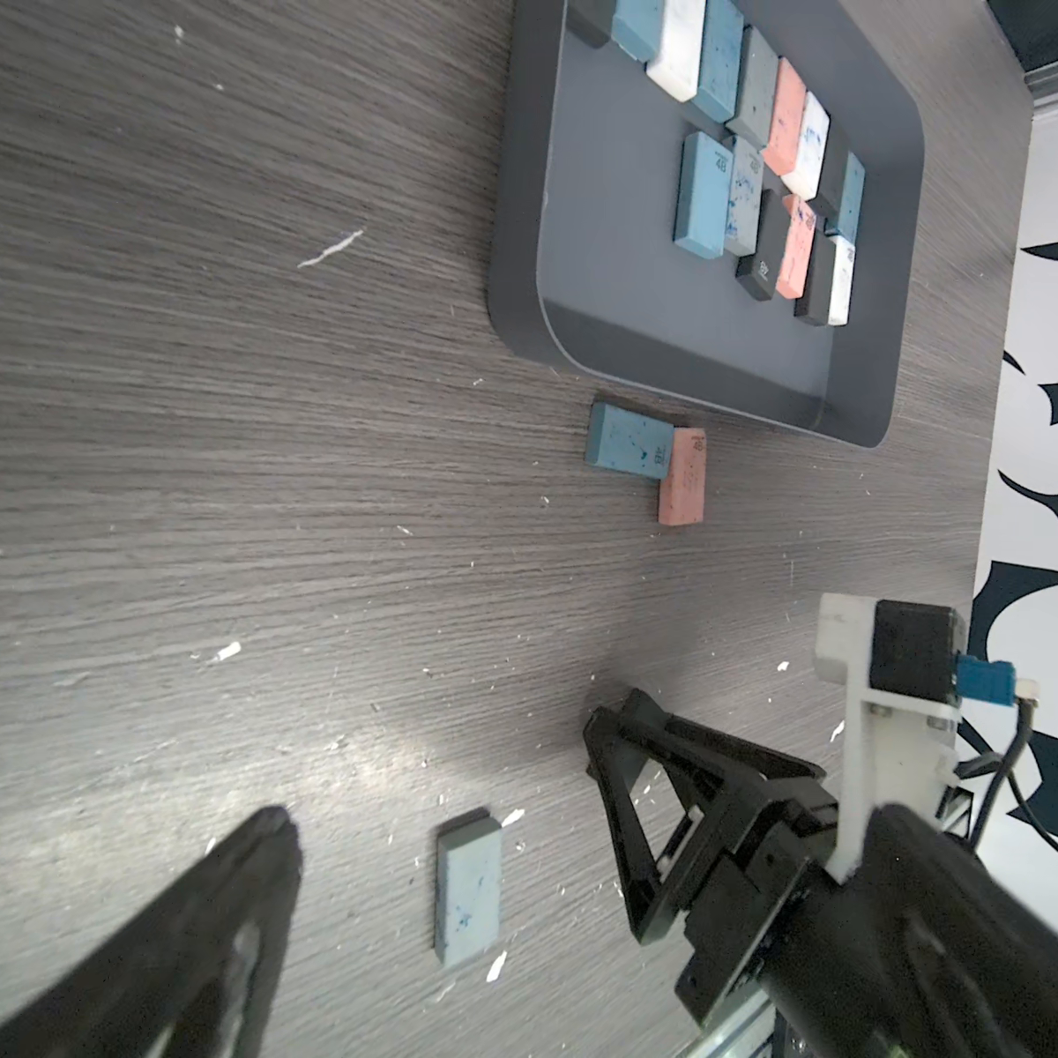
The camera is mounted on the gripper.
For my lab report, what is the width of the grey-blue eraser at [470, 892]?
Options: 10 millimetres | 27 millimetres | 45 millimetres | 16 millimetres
27 millimetres
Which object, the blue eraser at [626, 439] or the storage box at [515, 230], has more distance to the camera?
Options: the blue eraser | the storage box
the blue eraser
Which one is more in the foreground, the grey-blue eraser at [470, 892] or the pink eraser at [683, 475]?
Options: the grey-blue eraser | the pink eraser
the grey-blue eraser
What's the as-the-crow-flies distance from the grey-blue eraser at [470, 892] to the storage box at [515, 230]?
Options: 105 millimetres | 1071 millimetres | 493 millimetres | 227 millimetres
227 millimetres
